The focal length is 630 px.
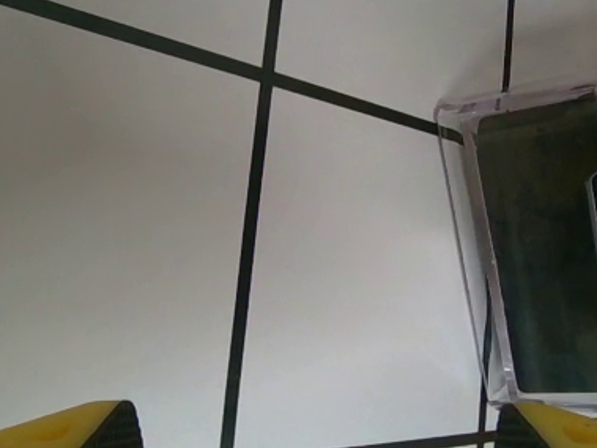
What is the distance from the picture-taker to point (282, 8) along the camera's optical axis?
16.6cm

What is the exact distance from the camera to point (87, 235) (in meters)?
0.137

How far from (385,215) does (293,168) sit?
36mm

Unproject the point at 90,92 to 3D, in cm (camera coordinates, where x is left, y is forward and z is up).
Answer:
(4.6, 13.7, 2.9)

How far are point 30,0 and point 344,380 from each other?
125mm

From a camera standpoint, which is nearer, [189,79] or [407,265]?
[189,79]

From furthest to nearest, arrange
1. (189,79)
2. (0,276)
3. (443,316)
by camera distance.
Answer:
(443,316) → (189,79) → (0,276)

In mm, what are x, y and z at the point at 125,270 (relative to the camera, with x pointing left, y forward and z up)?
(39, 142, -10)

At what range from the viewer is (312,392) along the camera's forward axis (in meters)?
0.172

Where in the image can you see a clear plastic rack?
(462, 218)

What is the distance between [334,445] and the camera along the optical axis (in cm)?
17.7

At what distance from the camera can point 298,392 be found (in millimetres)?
169

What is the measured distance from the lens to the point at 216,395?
155 mm

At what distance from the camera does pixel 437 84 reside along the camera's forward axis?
7.93 inches

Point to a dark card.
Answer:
(548, 250)

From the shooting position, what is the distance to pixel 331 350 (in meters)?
0.176

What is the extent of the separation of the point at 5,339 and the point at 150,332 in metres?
0.031

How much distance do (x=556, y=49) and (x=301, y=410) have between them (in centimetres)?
17.2

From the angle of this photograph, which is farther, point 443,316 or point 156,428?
point 443,316
